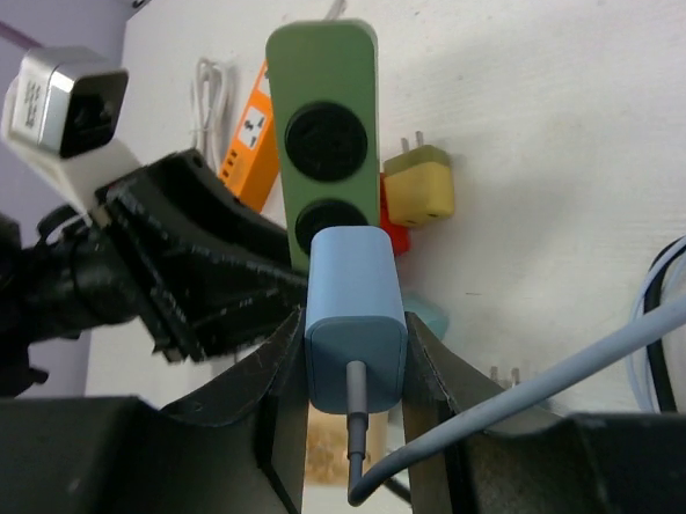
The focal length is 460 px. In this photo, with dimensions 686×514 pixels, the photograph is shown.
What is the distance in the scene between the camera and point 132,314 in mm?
253

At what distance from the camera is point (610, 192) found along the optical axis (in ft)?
0.770

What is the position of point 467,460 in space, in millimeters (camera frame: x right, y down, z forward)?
(15, 24, 53)

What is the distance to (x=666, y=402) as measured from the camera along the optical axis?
20.0 centimetres

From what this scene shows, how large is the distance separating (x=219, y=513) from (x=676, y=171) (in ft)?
0.814

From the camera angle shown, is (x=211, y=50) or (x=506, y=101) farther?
(x=211, y=50)

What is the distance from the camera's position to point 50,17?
75.8cm

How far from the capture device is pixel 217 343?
0.800 feet

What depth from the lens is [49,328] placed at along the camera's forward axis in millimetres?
261

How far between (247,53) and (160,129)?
0.216 m

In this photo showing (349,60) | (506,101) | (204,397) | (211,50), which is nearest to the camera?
(204,397)

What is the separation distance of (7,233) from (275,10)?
358 mm

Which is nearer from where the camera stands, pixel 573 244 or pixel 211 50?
pixel 573 244

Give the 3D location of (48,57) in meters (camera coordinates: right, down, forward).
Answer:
(-0.123, -0.084, 0.196)

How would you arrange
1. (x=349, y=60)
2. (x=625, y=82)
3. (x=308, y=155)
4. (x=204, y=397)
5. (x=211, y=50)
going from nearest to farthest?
(x=204, y=397), (x=349, y=60), (x=308, y=155), (x=625, y=82), (x=211, y=50)

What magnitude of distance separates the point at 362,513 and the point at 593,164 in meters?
0.281

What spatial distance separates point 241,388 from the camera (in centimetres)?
8.4

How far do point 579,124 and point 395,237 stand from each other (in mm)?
130

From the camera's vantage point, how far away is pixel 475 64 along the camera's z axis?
302 millimetres

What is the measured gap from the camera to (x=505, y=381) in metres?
0.263

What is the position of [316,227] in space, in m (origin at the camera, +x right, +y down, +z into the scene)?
(-0.013, -0.014, 0.224)

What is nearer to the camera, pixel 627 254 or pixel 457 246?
pixel 627 254

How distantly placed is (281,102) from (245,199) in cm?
25.2
